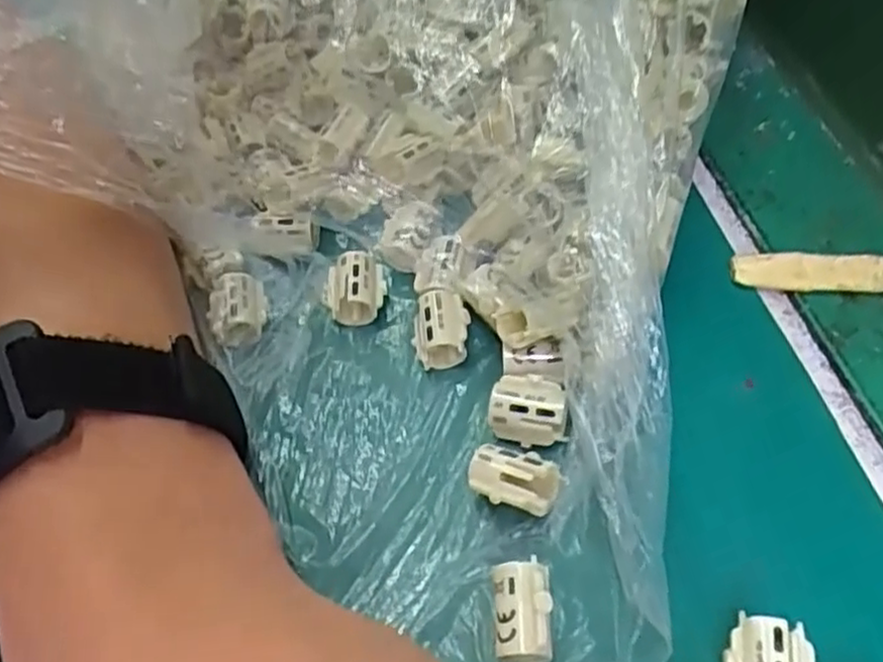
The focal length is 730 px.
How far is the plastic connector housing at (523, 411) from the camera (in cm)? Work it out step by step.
Endpoints: (487, 411), (567, 411)
Physical size ≈ 2.3 cm
Size in the image = 567 - 487 = 80 px
Distance from the camera = focal length * physical size / size in the image = 730 * 2.3 / 80 = 21.0 cm
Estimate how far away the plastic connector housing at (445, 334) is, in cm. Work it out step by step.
Endpoints: (441, 288), (441, 370)
Physical size ≈ 2.5 cm
Size in the image = 370 - 288 = 82 px
Distance from the camera = focal length * physical size / size in the image = 730 * 2.5 / 82 = 22.3 cm
